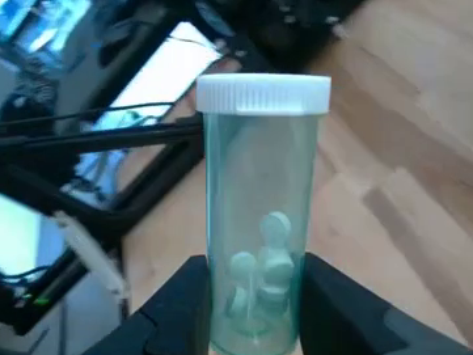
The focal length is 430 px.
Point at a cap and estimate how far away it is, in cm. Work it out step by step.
Pixel: (233, 93)
Endpoints: (196, 93), (329, 95)
Apparent size = √((329 - 196)² + (95 - 93)²) = 133 px
Physical size ≈ 2.6 cm
Depth = focal length × physical size / apparent size = 430 × 2.6 / 133 = 8.4 cm
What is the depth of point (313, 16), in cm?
49.4
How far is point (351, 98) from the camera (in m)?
0.437
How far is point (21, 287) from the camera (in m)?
0.726
